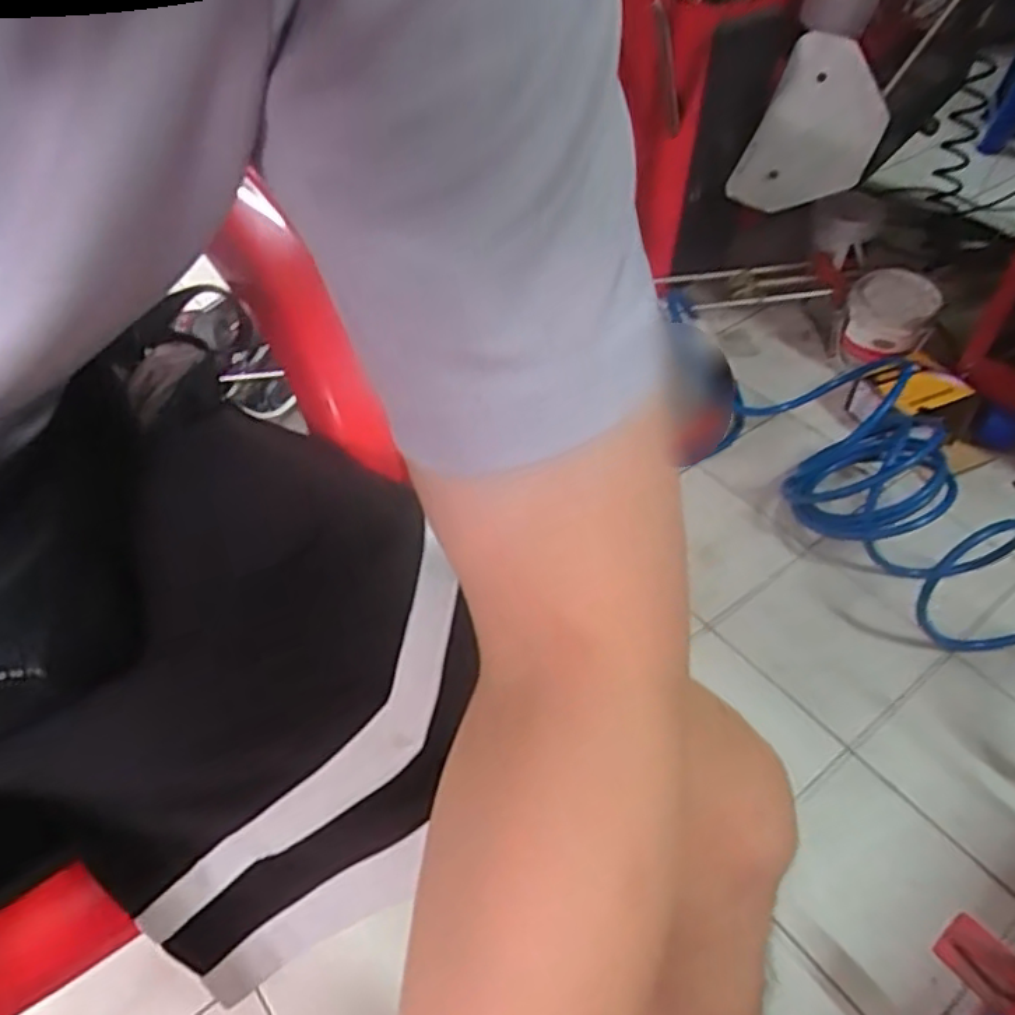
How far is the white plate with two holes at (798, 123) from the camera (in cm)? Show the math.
Edge pixels: (851, 39), (764, 212)
Real size ≈ 26.5 cm
Size in pixels = √((851 − 764)² + (212 − 39)²) = 194 px
Focal length ≈ 790 px
Depth = focal length × real size / size in pixels = 790 × 26.5 / 194 = 107.9 cm
